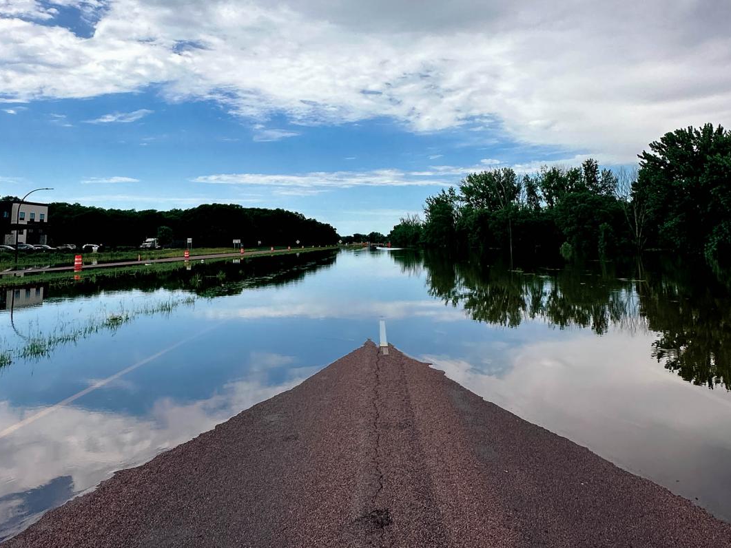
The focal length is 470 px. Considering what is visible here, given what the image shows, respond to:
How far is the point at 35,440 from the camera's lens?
576 centimetres

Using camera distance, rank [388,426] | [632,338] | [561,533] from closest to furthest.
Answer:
[561,533] < [388,426] < [632,338]

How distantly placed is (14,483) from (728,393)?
953 centimetres

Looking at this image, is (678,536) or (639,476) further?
(639,476)

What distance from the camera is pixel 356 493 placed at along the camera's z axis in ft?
13.4

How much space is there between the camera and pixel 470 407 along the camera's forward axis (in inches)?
257

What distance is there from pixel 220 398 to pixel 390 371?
2907 millimetres

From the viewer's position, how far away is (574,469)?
4.59 m

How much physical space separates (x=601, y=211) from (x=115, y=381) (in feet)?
237

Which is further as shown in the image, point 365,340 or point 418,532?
point 365,340

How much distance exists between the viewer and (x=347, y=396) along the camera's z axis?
276 inches

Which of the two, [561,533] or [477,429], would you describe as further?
[477,429]

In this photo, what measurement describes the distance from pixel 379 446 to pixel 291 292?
17.1m

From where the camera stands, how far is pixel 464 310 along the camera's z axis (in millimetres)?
16213

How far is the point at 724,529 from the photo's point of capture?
3.60m

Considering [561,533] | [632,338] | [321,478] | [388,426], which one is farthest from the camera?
[632,338]

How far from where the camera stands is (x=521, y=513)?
147 inches

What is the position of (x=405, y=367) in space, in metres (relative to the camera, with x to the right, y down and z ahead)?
(0.74, 1.74, 8.69)

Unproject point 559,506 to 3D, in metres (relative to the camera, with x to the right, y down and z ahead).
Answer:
(1.60, 1.92, 3.86)

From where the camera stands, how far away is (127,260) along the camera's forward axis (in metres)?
47.0

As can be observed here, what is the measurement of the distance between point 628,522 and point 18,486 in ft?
18.1

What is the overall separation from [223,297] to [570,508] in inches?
680

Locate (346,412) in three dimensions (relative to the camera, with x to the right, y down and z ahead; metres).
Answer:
(-0.25, 1.84, 6.29)
